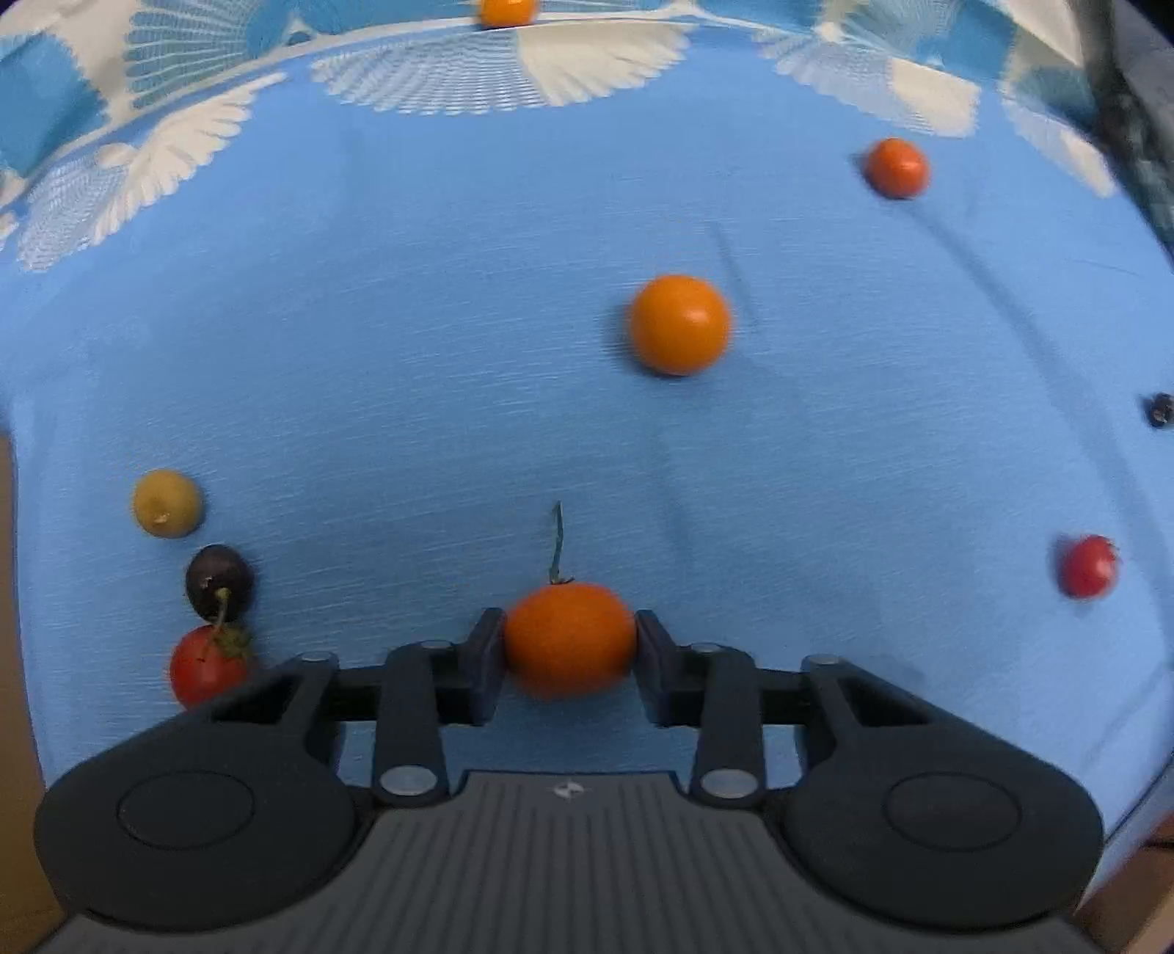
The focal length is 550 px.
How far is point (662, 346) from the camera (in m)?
0.181
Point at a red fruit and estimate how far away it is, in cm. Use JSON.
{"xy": [210, 660], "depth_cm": 13.7}
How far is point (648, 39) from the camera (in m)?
0.277
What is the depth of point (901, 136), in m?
0.264
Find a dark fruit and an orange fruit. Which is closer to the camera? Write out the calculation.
Dark fruit: at (218, 571), depth ~ 15.0 cm
Orange fruit: at (679, 323), depth ~ 17.6 cm
Comparison: 15.0 < 17.6
Answer: dark fruit
